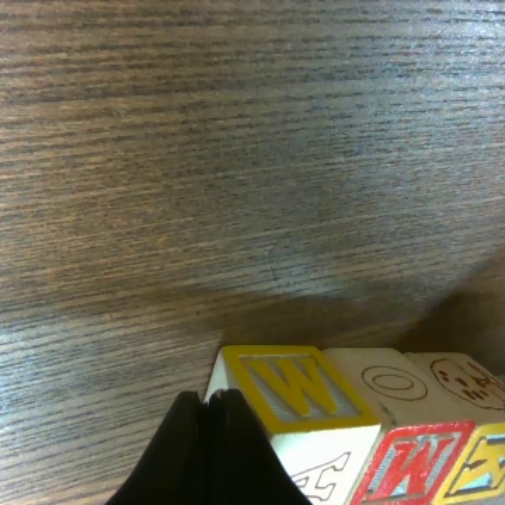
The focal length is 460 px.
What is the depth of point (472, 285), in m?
0.135
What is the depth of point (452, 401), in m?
0.117
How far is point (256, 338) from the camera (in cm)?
11.7
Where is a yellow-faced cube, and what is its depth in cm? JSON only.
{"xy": [319, 421], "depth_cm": 9.6}
